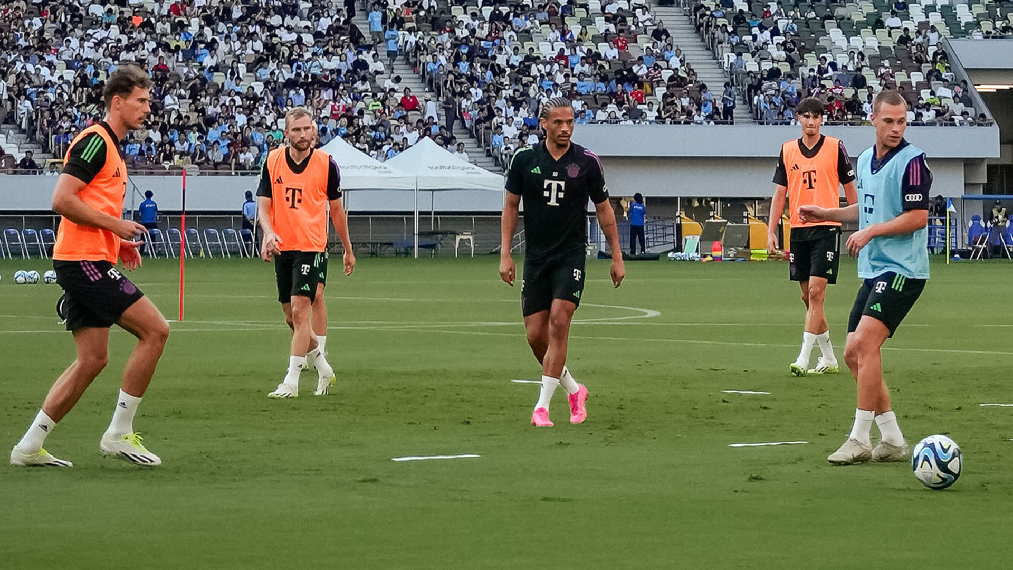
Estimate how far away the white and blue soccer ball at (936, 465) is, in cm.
800.0
